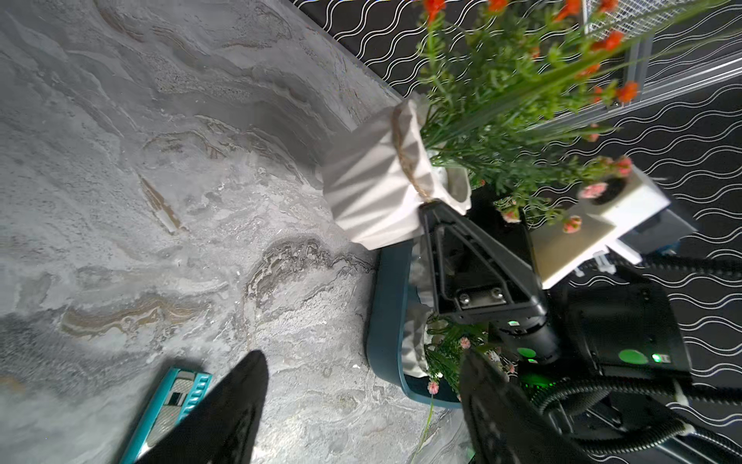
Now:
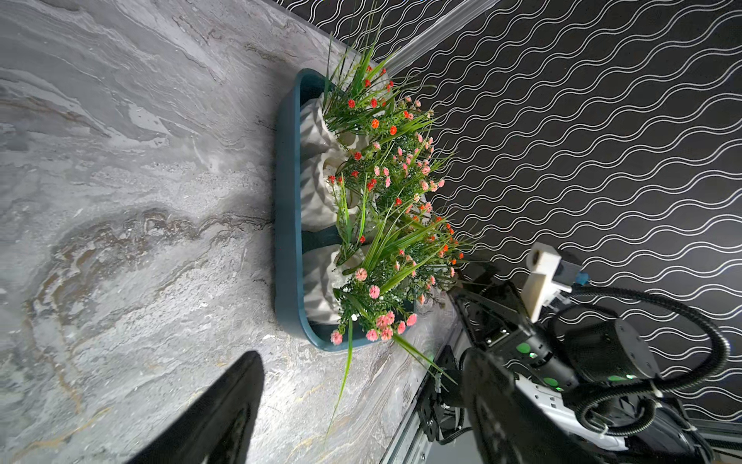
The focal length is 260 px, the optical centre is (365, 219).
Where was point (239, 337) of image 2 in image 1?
[339, 358]
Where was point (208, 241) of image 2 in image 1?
[336, 272]
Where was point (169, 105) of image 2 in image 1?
hidden
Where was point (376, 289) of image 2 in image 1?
hidden
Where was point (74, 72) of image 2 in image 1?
[296, 140]
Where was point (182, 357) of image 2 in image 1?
[305, 359]
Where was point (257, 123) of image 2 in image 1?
hidden
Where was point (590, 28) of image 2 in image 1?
[690, 166]
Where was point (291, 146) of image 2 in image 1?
hidden
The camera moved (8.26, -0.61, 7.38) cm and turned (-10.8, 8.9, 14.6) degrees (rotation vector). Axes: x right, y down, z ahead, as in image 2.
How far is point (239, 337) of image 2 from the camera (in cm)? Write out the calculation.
In image 1: (339, 358)
Lens distortion: small, but non-square pixels can throw off triangulation
Estimated depth ≈ 27.5 cm
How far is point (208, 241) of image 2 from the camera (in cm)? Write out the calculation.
In image 1: (336, 272)
Lens distortion: small
Corrected for the turn = (336, 272) rotated by (10.8, -8.9, -14.6) degrees = (304, 234)
Parallax in x = 304 - 208 = 96 px
Pixels from centre = 304 - 365 = -61 px
Depth = (focal length · move right - pixels from centre · move ahead) / parallax = (260 · 8.26 - (-61) · 7.38) / 96 = (2147.6 - (-450.18)) / 96 = 2597.78 / 96 = 27.1 cm
